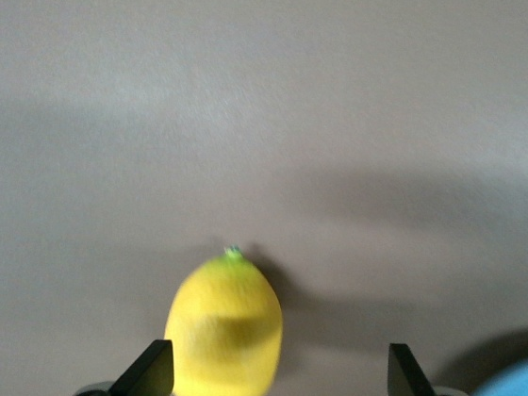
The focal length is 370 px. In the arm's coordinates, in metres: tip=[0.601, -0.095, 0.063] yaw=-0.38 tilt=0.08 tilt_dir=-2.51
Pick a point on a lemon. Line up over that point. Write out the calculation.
Lemon: pixel (223, 334)
Spot straight below the gripper: (292, 305)
Error right in the image ~ -0.029 m
Error up in the image ~ 0.007 m, after correcting for the viewing angle (in raw pixels, the point is below the landing spot)
Image right, in the arm's axes = (cos(yaw), sin(yaw)) = (cos(-0.38), sin(-0.38)) = (0.929, -0.371)
Image up, in the arm's axes = (-sin(yaw), cos(yaw)) = (0.371, 0.929)
Move = error right * image right + error up * image up = -0.029 * (0.929, -0.371) + 0.007 * (0.371, 0.929) = (-0.024, 0.017) m
Goal = tip + move = (0.601, -0.095) + (-0.024, 0.017) = (0.577, -0.078) m
Length of the move = sqrt((-0.024)**2 + 0.017**2) = 0.029 m
Lined up before moving (within 0.02 m)? 0.029 >= 0.02, so no
